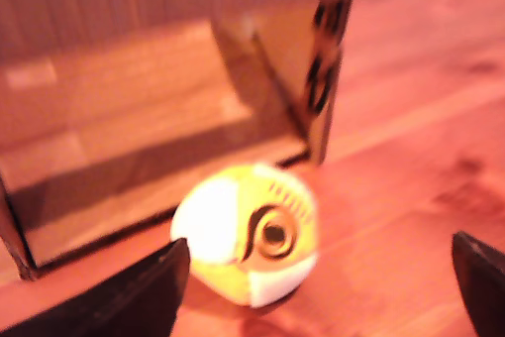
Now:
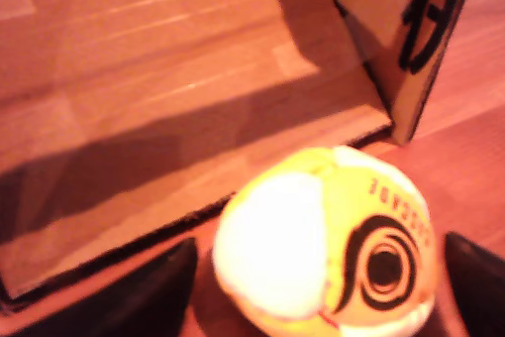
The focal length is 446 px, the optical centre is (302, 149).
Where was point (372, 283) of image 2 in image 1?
[266, 244]
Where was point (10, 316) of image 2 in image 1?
[34, 280]
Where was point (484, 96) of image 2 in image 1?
[381, 131]
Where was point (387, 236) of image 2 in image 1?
[277, 215]
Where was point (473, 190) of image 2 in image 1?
[363, 197]
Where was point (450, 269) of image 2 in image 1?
on the gripper
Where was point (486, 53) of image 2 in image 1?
[388, 99]
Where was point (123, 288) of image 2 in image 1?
on the gripper
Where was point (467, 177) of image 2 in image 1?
[360, 188]
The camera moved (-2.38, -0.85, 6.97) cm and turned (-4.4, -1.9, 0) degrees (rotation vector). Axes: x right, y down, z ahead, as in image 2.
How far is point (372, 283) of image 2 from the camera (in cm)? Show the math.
Same point in image 1: (266, 244)
Lens distortion: small
Corrected for the turn = (266, 244) rotated by (4.4, 1.9, 0) degrees = (281, 209)
Shift in x = 281 - 372 = -91 px
Pixels from centre = 281 - 302 = -21 px
Depth = (focal length * move right - pixels from centre * move ahead) / shift = (446 * (-2.38) - (-21) * 6.97) / (-91) = (-1061.48 - (-146.37)) / (-91) = -915.11 / (-91) = 10.1 cm
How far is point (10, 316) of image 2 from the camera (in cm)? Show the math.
Same point in image 1: (34, 280)
Lens distortion: small
Corrected for the turn = (34, 280) rotated by (4.4, 1.9, 0) degrees = (59, 241)
Shift in y = 241 - 316 = -75 px
Pixels from centre = 241 - 149 = 92 px
Depth = (focal length * move down - pixels from centre * move ahead) / shift = (446 * (-0.85) - 92 * 6.97) / (-75) = (-379.1 - 641.24) / (-75) = -1020.34 / (-75) = 13.6 cm
